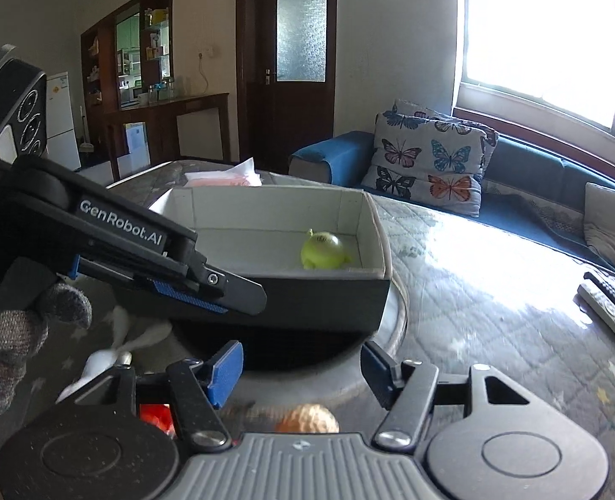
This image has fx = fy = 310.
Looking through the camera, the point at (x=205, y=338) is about 1 ft away.
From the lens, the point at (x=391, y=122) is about 5 ft away.
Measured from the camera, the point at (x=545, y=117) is 5 ft away.
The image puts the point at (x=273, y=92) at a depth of 7 ft.
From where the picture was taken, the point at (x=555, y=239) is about 4 ft away.
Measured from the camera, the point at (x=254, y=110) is 8 ft away.
